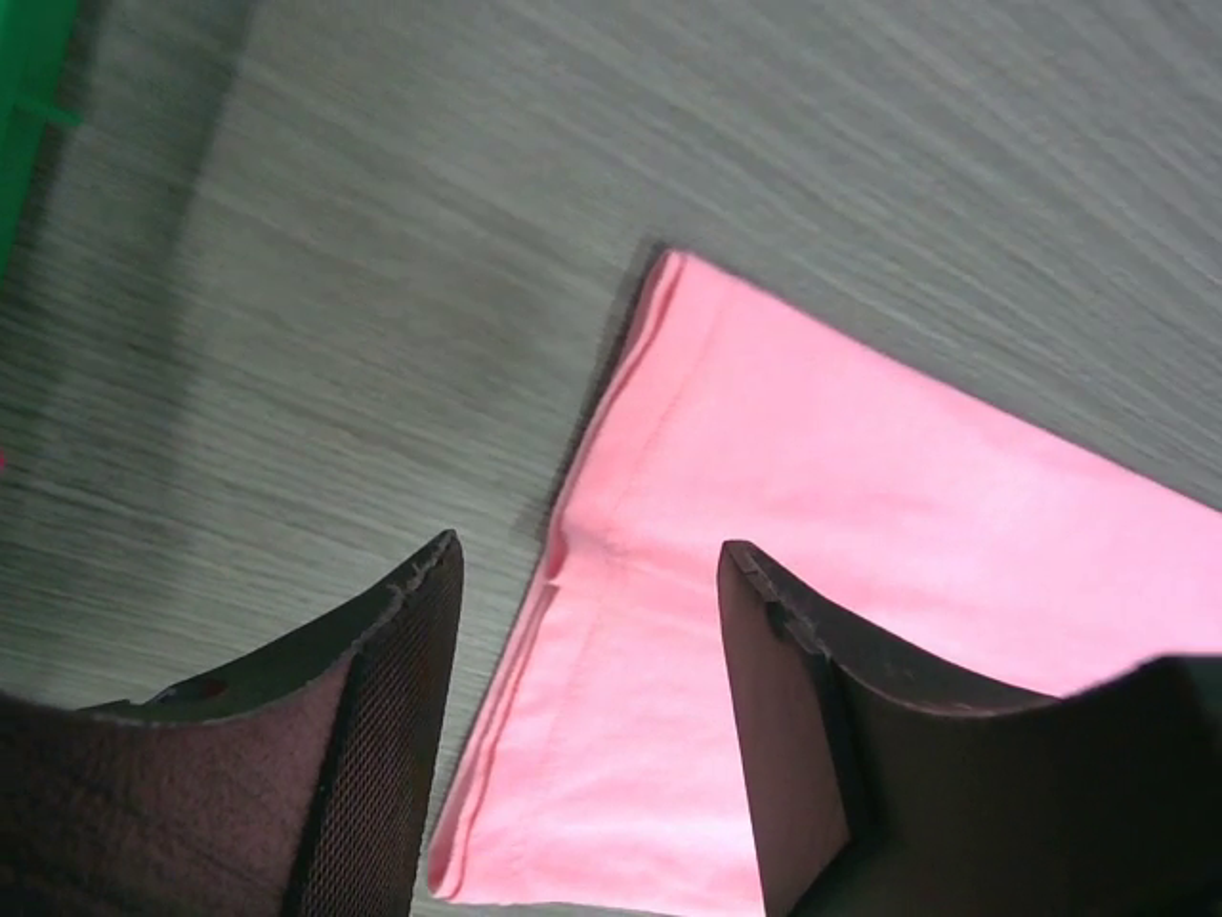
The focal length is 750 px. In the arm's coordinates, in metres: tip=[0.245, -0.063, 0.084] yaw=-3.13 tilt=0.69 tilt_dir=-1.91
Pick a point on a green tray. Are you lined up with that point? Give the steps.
Green tray: at (35, 37)
Where the gripper would land if it went straight down: (529, 467)
Offset right in the image ~ -0.098 m
Offset up in the image ~ 0.097 m
Image right, in the arm's axes = (cos(yaw), sin(yaw)) = (cos(-3.13), sin(-3.13)) = (-1.000, -0.012)
Image up, in the arm's axes = (-sin(yaw), cos(yaw)) = (0.012, -1.000)
Move = offset right * image right + offset up * image up = -0.098 * (-1.000, -0.012) + 0.097 * (0.012, -1.000) = (0.099, -0.096) m
Goal = tip + move = (0.245, -0.063) + (0.099, -0.096) = (0.344, -0.159) m
Length of the move = sqrt(0.099**2 + (-0.096)**2) = 0.138 m
Lined up (within 0.02 m)? 0.138 >= 0.02, so no
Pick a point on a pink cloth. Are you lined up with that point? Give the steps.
Pink cloth: at (986, 539)
Where the gripper would land if it went straight down: (529, 467)
Offset right in the image ~ 0.166 m
Offset up in the image ~ -0.038 m
Image right, in the arm's axes = (cos(yaw), sin(yaw)) = (cos(-3.13), sin(-3.13)) = (-1.000, -0.012)
Image up, in the arm's axes = (-sin(yaw), cos(yaw)) = (0.012, -1.000)
Move = offset right * image right + offset up * image up = 0.166 * (-1.000, -0.012) + (-0.038) * (0.012, -1.000) = (-0.166, 0.036) m
Goal = tip + move = (0.245, -0.063) + (-0.166, 0.036) = (0.079, -0.027) m
Length of the move = sqrt((-0.166)**2 + 0.036**2) = 0.170 m
Lined up (within 0.02 m)? 0.170 >= 0.02, so no
